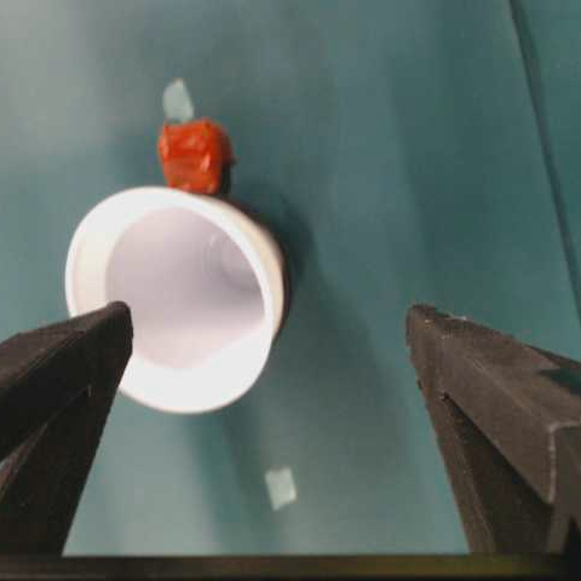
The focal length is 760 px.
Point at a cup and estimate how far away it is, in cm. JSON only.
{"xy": [195, 266], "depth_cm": 32.3}
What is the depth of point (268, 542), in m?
0.36
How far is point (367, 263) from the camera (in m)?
0.34
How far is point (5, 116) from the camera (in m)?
0.34
